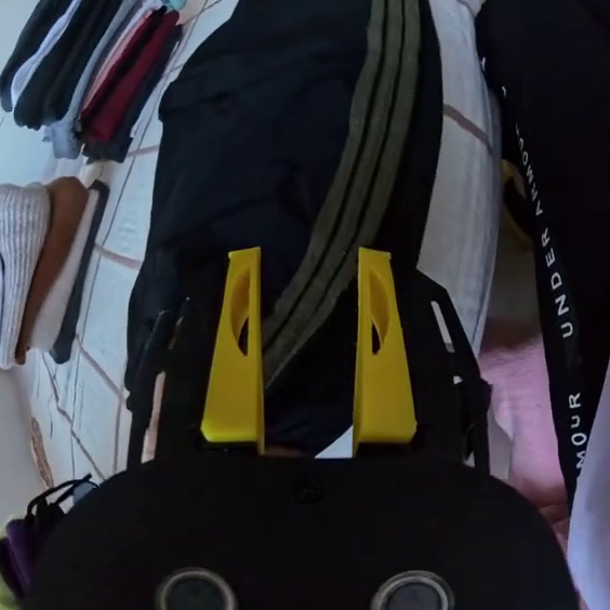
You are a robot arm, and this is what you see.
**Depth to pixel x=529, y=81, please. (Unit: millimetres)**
It's roughly 214 mm from the lens.

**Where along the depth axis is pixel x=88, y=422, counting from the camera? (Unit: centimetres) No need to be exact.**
Its depth is about 55 cm.

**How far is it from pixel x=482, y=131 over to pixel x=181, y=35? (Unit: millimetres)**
Somewhere around 786 mm.

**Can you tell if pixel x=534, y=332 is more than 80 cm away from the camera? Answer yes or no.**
No.

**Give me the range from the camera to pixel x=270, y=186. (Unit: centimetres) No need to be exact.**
About 27 cm.

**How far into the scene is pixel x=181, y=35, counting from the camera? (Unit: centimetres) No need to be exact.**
It's about 54 cm away.

